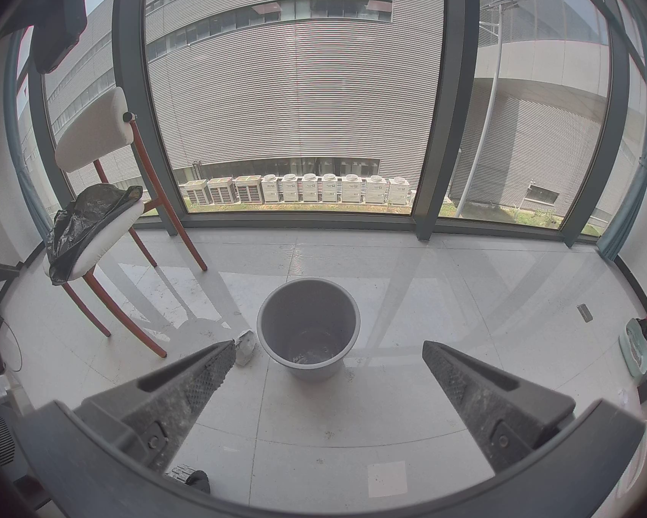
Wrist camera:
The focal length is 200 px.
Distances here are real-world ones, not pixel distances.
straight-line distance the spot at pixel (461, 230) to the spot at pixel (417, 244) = 15.7cm.
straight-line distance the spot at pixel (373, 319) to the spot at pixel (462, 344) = 15.7cm.
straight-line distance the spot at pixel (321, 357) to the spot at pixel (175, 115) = 61.5cm.
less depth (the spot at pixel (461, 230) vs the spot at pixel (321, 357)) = The spot at pixel (321, 357).
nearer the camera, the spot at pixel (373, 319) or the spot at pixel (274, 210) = The spot at pixel (373, 319).
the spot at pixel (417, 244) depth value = 44.6cm.
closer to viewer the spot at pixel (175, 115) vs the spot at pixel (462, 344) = The spot at pixel (462, 344).
